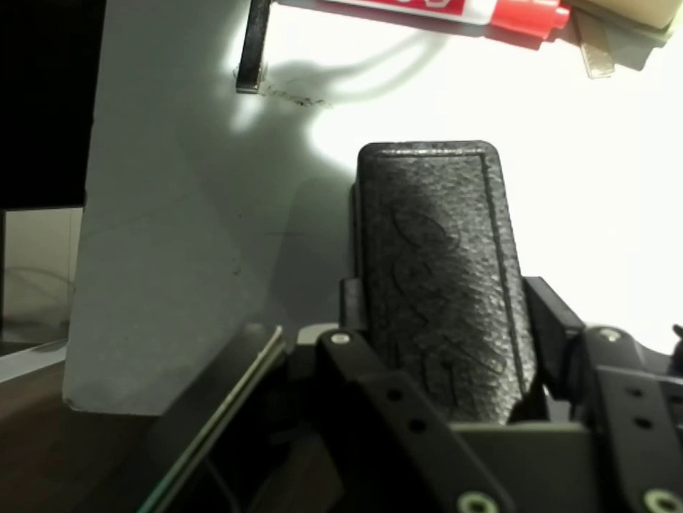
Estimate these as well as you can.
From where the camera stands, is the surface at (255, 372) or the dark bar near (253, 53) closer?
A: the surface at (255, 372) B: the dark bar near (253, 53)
A
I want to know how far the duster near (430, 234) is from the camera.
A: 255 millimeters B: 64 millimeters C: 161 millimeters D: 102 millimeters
C
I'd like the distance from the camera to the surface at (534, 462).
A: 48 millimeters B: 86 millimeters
B
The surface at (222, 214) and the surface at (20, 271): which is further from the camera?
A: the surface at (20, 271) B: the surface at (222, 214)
A
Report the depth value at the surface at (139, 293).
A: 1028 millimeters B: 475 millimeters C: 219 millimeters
C
